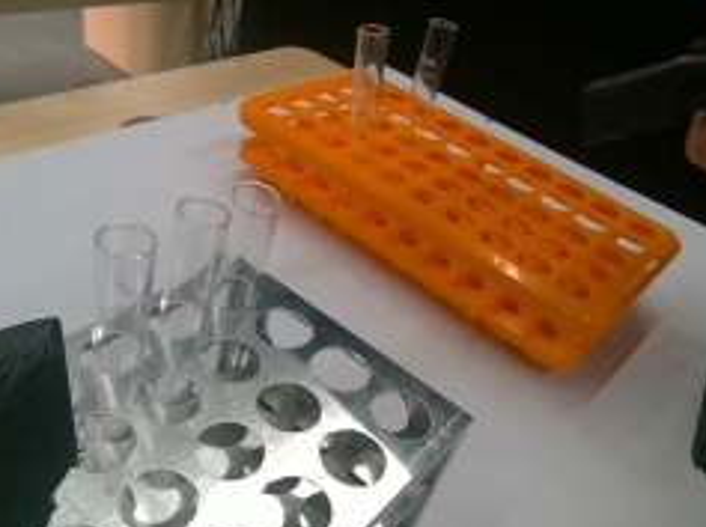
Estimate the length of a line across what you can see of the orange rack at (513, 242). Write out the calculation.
Physical span ≈ 24.0 cm
Edge pixels: (248, 102), (624, 307)
Apparent span = √((624 - 248)² + (307 - 102)²) = 428 px
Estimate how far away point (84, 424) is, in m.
0.167
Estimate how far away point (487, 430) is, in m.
0.294
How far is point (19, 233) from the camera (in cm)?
33.5
